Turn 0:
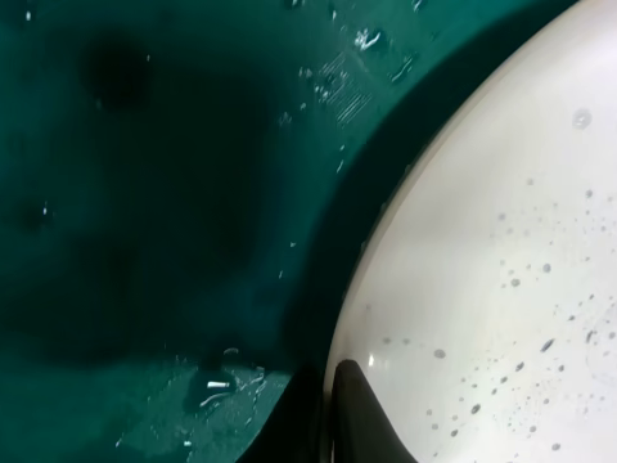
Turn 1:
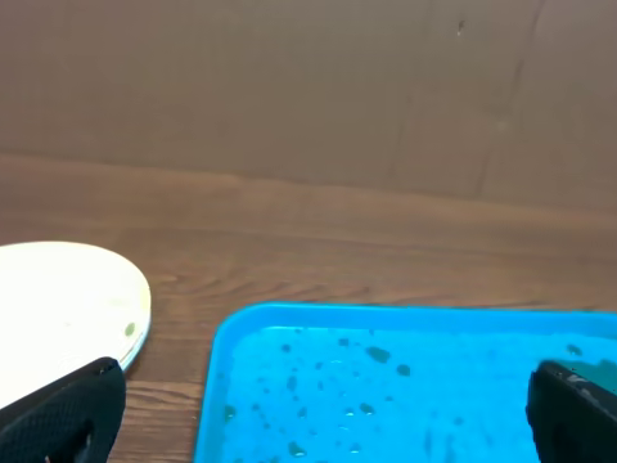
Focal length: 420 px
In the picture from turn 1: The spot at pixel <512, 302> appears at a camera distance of 41.8 centimetres.
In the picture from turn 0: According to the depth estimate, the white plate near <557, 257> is 9.8 centimetres from the camera.
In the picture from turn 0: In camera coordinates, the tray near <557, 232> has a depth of 9.6 centimetres.
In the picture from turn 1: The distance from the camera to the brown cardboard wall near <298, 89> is 56.0 centimetres.
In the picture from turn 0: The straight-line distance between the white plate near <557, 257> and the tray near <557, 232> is 0.7 centimetres.
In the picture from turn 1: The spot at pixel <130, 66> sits 53.9 centimetres from the camera.
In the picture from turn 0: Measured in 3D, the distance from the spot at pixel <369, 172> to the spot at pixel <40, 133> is 6.2 centimetres.
